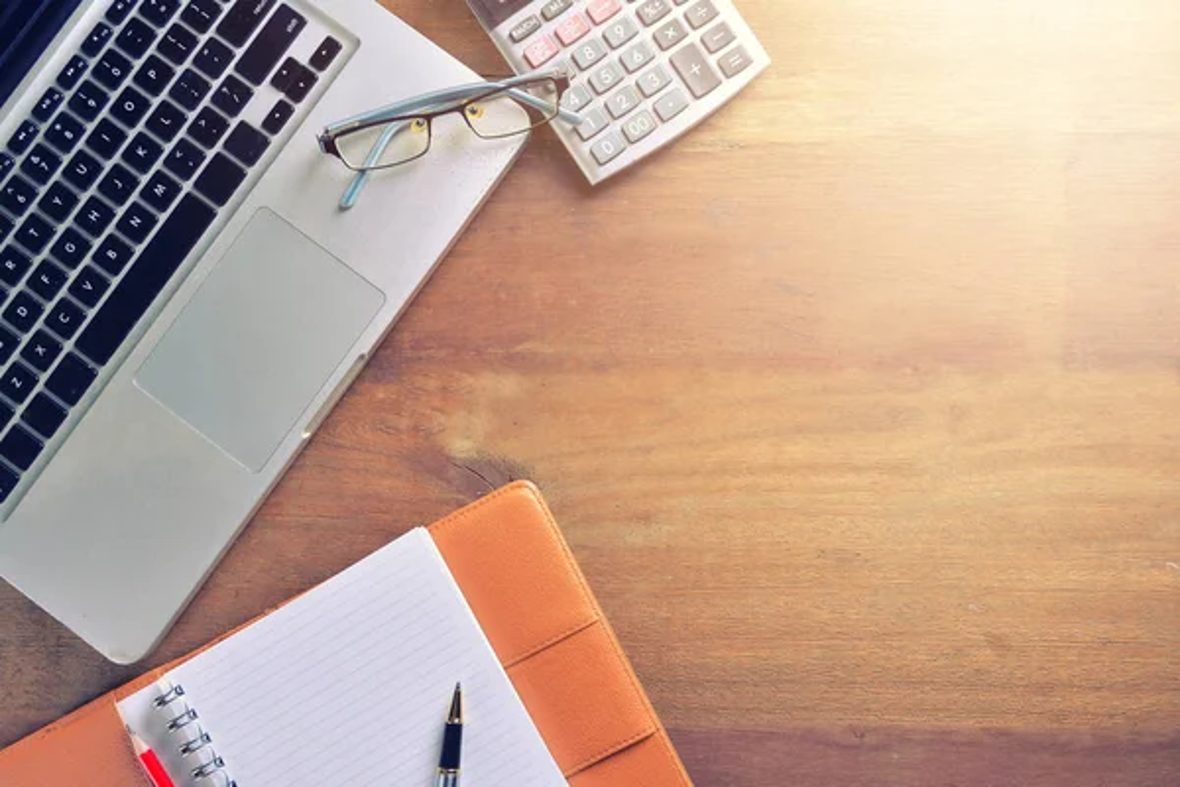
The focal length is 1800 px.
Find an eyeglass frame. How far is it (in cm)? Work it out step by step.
Pixel: (435, 111)
Edge pixels: (323, 152), (569, 79)
Size in pixels = sqrt((569 - 323)^2 + (152 - 79)^2) = 257 px
Physical size ≈ 13.2 cm
Distance from the camera = focal length * physical size / size in pixels = 1800 * 13.2 / 257 = 92.5 cm
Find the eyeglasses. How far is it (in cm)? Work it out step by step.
Pixel: (425, 109)
Edge pixels: (325, 152), (567, 87)
Size in pixels = sqrt((567 - 325)^2 + (152 - 87)^2) = 251 px
Physical size ≈ 13.0 cm
Distance from the camera = focal length * physical size / size in pixels = 1800 * 13.0 / 251 = 93.2 cm
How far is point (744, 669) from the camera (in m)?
0.94
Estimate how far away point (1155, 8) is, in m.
0.95
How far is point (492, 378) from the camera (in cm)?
95.7
